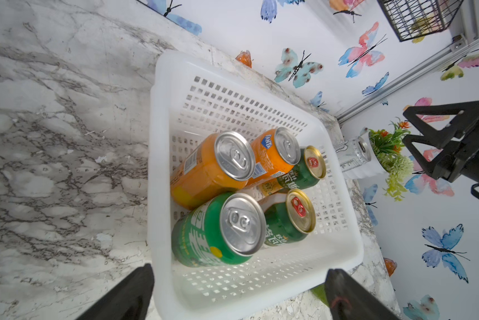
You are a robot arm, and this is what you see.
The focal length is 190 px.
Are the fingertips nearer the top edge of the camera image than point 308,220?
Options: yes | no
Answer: no
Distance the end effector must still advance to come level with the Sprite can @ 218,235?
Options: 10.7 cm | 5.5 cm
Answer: 5.5 cm
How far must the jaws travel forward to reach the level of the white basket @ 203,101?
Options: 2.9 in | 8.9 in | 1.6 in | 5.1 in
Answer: 8.9 in
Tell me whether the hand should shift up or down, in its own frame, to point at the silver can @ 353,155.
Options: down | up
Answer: down
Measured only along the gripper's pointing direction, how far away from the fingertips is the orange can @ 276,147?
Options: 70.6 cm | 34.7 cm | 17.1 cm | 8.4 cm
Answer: 17.1 cm
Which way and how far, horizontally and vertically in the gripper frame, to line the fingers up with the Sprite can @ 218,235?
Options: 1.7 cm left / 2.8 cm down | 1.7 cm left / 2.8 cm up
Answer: 1.7 cm left / 2.8 cm down
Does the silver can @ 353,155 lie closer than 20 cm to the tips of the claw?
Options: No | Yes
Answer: No
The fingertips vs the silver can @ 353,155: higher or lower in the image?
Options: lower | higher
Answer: lower
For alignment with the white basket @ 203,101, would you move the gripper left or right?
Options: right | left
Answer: left
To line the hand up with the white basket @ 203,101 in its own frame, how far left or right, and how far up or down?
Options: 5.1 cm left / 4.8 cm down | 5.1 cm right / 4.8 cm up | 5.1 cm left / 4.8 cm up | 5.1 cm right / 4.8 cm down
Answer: 5.1 cm left / 4.8 cm up
